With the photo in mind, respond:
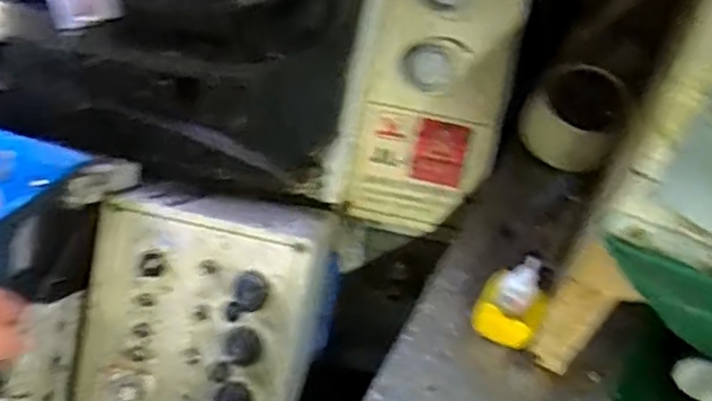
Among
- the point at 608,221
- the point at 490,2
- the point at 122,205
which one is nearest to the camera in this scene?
the point at 608,221

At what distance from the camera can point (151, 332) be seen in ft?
2.54

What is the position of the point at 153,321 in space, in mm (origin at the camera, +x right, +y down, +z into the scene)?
(-213, 128, 773)

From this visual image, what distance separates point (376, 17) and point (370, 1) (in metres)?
0.02

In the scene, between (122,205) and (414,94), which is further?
(414,94)

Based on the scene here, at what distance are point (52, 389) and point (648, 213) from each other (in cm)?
62.9

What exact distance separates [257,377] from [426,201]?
0.33 m

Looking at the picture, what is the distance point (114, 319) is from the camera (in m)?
0.78

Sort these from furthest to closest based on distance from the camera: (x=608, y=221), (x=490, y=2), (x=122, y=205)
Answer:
(x=490, y=2) > (x=122, y=205) > (x=608, y=221)

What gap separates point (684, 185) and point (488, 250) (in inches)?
14.16

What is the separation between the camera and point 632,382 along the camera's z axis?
0.83m

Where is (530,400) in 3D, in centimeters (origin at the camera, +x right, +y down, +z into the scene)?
(18.3, 21.1, 77.4)

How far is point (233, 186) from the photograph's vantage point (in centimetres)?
93.4

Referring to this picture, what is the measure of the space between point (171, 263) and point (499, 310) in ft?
1.14

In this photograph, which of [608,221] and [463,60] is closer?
[608,221]

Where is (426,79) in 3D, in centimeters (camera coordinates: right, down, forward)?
(8.9, -15.2, 92.4)

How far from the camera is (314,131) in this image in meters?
0.92

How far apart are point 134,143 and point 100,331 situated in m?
0.25

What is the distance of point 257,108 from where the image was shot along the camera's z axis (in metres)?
0.90

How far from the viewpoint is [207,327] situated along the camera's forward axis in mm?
768

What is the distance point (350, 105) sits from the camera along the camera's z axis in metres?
0.93

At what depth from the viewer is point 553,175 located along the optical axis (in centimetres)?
91.6

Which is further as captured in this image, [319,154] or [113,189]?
[319,154]
